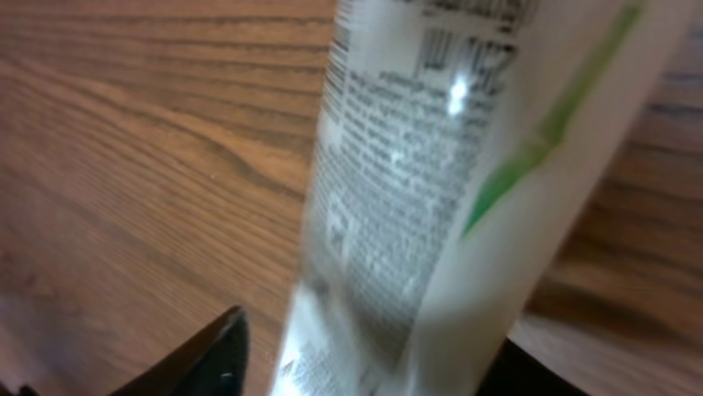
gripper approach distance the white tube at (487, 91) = 6 mm.
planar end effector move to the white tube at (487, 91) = 30 mm right, 60 mm up.
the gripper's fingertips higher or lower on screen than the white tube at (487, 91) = Lower.
